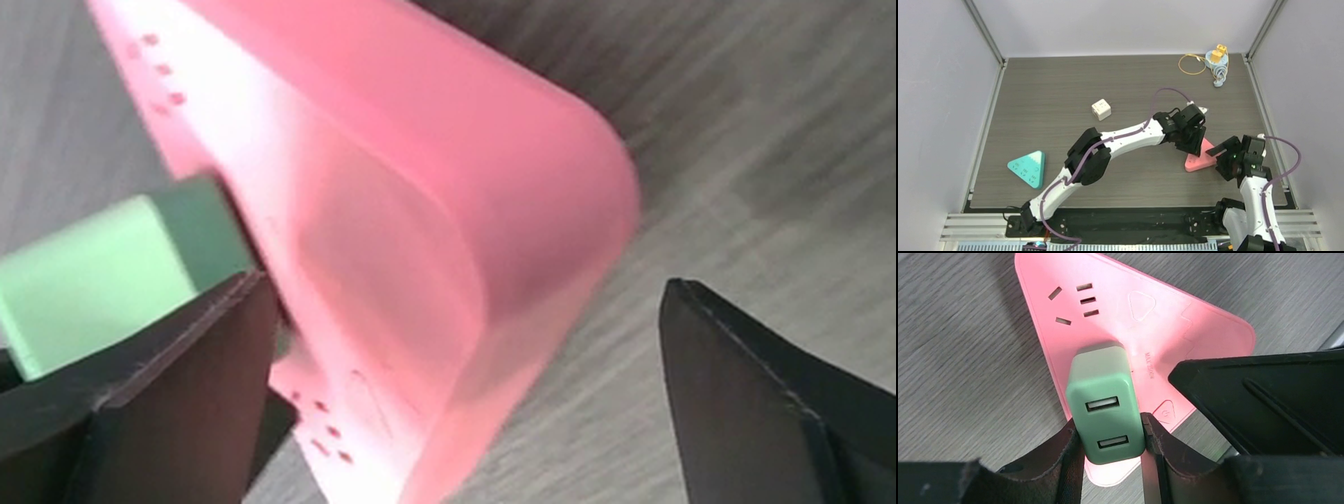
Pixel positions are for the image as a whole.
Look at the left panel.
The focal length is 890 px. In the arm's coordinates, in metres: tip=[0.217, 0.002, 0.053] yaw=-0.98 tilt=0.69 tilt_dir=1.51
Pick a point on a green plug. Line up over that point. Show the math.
Green plug: at (91, 281)
Spot straight below the gripper: (463, 288)
Error right in the image ≈ -0.064 m
Error up in the image ≈ -0.007 m
Image right, in the arm's axes = (cos(yaw), sin(yaw)) = (cos(-0.98), sin(-0.98)) = (0.557, -0.830)
Image up, in the arm's axes = (-sin(yaw), cos(yaw)) = (0.830, 0.557)
Move = error right * image right + error up * image up = -0.064 * (0.557, -0.830) + (-0.007) * (0.830, 0.557) = (-0.041, 0.049) m
Goal = tip + move = (0.217, 0.002) + (-0.041, 0.049) = (0.176, 0.051) m
Length of the move = sqrt((-0.041)^2 + 0.049^2) = 0.064 m
Already lined up (within 0.02 m)? 0.064 >= 0.02, so no
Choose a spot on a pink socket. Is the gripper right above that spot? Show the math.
Pink socket: at (364, 138)
Spot straight below the gripper: (463, 288)
Error right in the image ≈ -0.008 m
Error up in the image ≈ 0.031 m
Image right, in the arm's axes = (cos(yaw), sin(yaw)) = (cos(-0.98), sin(-0.98)) = (0.557, -0.830)
Image up, in the arm's axes = (-sin(yaw), cos(yaw)) = (0.830, 0.557)
Move = error right * image right + error up * image up = -0.008 * (0.557, -0.830) + 0.031 * (0.830, 0.557) = (0.021, 0.024) m
Goal = tip + move = (0.217, 0.002) + (0.021, 0.024) = (0.238, 0.026) m
Length of the move = sqrt(0.021^2 + 0.024^2) = 0.032 m
Lined up (within 0.02 m)? 0.032 >= 0.02, so no
